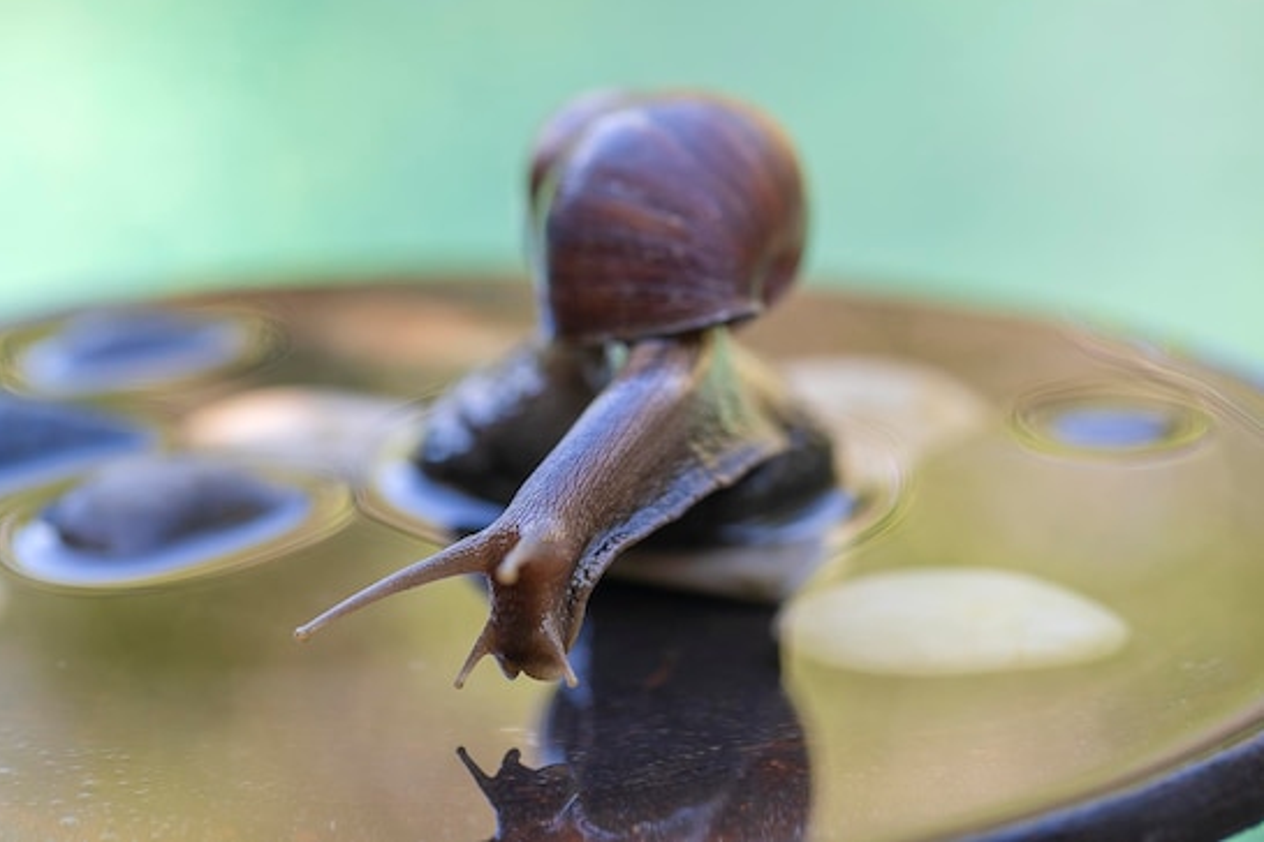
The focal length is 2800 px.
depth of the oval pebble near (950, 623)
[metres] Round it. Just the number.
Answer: 0.34
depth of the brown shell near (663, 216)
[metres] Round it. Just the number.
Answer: 0.36
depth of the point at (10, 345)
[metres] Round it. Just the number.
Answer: 0.46
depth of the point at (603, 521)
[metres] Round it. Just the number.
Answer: 0.33
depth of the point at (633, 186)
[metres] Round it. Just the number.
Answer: 0.36
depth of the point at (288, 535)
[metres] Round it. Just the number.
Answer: 0.37
